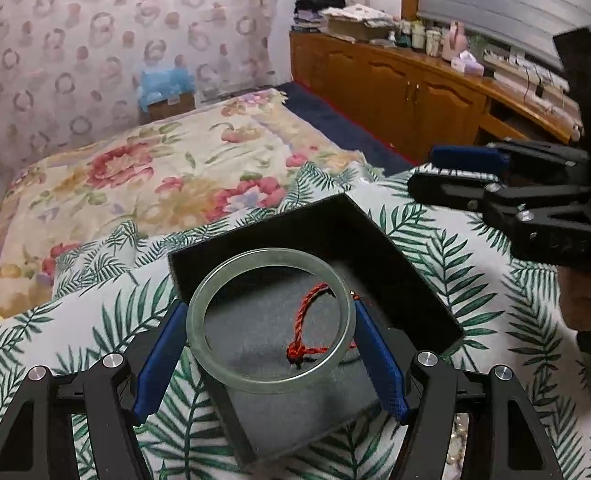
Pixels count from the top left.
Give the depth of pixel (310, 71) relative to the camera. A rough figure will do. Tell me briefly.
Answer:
Its depth is about 1.8 metres.
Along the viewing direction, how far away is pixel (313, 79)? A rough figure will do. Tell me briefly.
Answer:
That's 1.8 metres.
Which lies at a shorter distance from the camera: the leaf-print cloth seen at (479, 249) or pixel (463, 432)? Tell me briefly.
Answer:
Pixel (463, 432), by the look of it.
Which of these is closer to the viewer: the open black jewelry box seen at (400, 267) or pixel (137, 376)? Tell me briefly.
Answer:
Pixel (137, 376) is closer.
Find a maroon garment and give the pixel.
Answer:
I can't find the maroon garment in this picture.
